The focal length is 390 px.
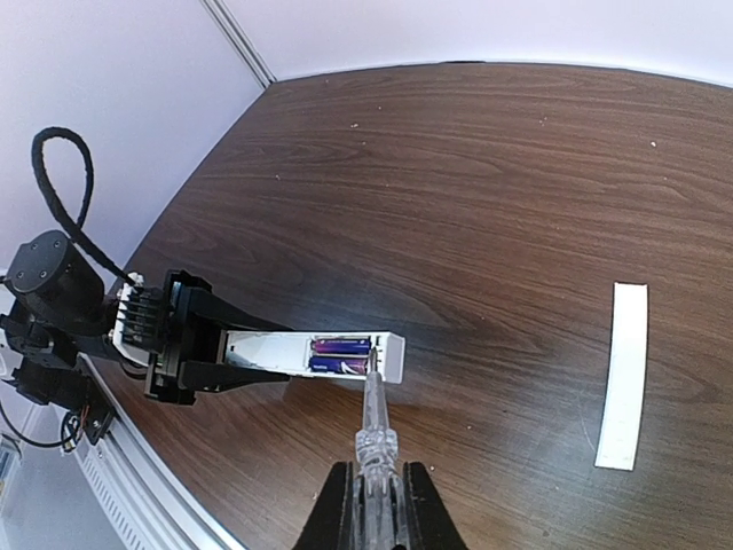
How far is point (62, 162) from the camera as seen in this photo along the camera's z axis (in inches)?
20.96

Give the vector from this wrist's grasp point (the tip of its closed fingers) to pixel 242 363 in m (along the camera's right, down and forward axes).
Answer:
(-0.100, 0.014, 0.187)

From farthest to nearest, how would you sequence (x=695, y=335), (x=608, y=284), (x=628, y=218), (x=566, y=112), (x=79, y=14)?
(x=79, y=14), (x=566, y=112), (x=628, y=218), (x=608, y=284), (x=695, y=335)

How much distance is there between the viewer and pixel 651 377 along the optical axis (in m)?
0.235

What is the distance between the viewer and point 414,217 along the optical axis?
415 mm

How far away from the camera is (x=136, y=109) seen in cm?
63.4

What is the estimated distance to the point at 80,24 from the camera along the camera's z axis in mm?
480

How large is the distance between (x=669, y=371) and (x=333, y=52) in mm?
789

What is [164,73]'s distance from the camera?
661 mm

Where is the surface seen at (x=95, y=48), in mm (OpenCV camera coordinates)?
(-526, -426, 523)

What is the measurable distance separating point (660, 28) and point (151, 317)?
0.662 meters

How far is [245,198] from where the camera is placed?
57.4cm

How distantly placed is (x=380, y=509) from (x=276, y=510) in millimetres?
291

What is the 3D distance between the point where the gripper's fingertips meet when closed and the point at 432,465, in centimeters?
20.7

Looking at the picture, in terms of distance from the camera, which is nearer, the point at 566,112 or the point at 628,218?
the point at 628,218

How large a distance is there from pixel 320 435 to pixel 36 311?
0.262 m

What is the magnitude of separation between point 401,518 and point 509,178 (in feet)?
1.267

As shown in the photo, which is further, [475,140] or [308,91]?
[308,91]

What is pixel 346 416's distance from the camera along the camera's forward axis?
322 mm

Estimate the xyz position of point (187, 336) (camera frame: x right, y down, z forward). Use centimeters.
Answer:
(-13.4, 4.6, 25.8)

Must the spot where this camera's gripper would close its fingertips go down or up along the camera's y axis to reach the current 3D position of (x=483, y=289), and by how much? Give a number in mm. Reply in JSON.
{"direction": "up", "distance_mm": 40}

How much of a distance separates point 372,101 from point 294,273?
327mm

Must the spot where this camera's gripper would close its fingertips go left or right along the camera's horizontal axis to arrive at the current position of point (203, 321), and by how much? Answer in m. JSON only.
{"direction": "left", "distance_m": 0.132}

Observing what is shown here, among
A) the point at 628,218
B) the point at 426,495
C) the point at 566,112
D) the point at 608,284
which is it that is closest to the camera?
the point at 426,495

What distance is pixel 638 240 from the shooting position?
0.296 meters

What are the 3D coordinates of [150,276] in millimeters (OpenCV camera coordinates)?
(-371, 7, 580)

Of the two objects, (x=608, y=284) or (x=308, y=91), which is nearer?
(x=608, y=284)
